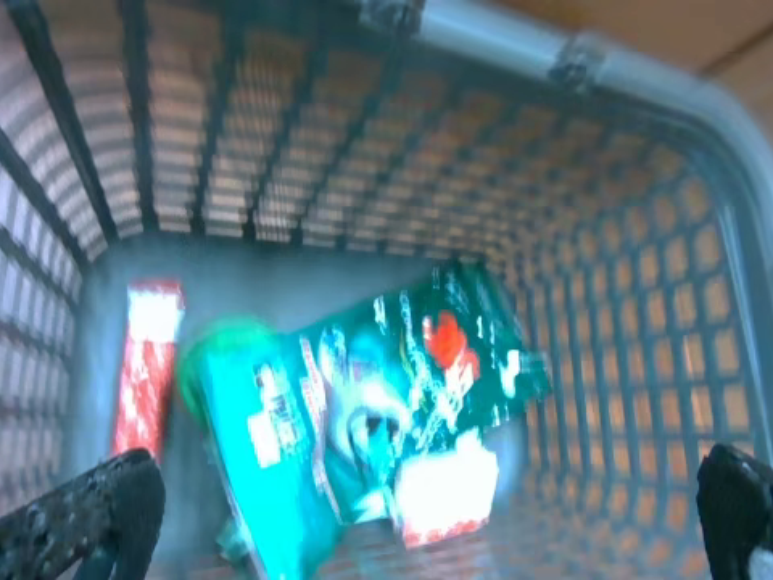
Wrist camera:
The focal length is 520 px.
### If the image were rotated 180 degrees in its own plane, which side of the green packet at (384, 387) would the red pack at (150, 363) be on, left or right?
right

### When pixel columns are numbered from the right, which object has the smaller column index, the red pack at (150, 363) or the green packet at (384, 387)?
the green packet

